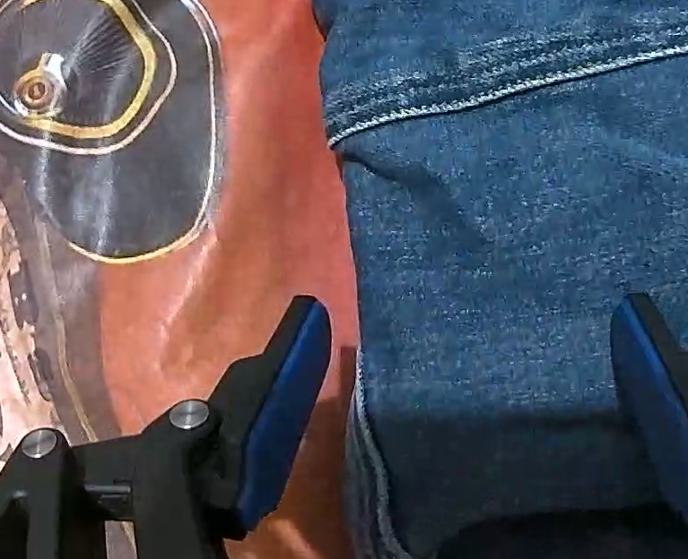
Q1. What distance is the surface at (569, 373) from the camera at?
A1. It's 108 millimeters away.

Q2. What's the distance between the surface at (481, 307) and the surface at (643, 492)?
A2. ~54 millimeters

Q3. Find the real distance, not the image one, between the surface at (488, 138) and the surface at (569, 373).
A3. That's roughly 58 millimeters.

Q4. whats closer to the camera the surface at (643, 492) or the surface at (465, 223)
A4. It looks like the surface at (643, 492) is nearer.

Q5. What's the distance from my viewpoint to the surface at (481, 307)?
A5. I'd estimate 119 millimeters.

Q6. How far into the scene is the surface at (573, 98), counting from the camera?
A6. I'd say 119 millimeters.

